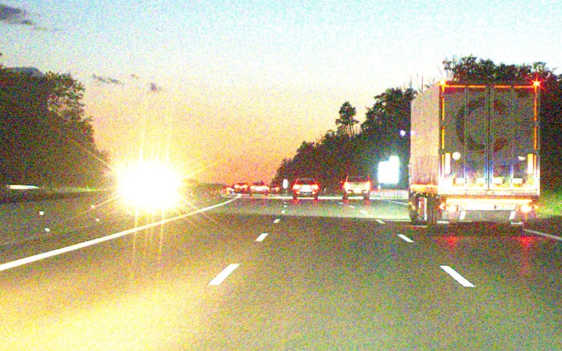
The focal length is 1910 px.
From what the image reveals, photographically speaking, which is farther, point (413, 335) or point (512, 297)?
point (512, 297)

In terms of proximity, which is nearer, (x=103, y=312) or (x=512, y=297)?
(x=103, y=312)

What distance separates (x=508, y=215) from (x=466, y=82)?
347cm

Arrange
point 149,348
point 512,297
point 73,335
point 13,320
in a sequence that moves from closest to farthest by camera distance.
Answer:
point 149,348
point 73,335
point 13,320
point 512,297

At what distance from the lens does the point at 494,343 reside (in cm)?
1748

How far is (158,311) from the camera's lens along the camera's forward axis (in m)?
21.2

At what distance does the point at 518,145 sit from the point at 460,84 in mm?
2152

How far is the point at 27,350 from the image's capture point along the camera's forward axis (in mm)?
16662

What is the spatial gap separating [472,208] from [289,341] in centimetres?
3076

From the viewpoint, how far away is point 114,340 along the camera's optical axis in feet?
57.5

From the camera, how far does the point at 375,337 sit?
1788 cm

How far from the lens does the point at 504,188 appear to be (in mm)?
47933

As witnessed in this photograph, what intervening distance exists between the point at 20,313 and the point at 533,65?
94.6 ft

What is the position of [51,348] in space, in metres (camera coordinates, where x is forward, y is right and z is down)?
(16.58, -1.98, 1.49)

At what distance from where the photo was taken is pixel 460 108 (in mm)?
47438

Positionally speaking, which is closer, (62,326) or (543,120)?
(62,326)

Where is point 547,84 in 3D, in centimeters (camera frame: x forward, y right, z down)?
(4775, 668, -228)

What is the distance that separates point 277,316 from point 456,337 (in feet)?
9.66

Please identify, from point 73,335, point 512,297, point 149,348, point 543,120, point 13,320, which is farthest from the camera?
point 543,120

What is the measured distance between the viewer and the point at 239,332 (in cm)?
1865

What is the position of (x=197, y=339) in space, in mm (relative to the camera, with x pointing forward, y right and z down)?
(17655, -766, 1503)

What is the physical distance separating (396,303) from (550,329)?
380 cm

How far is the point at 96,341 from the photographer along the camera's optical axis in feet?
57.2
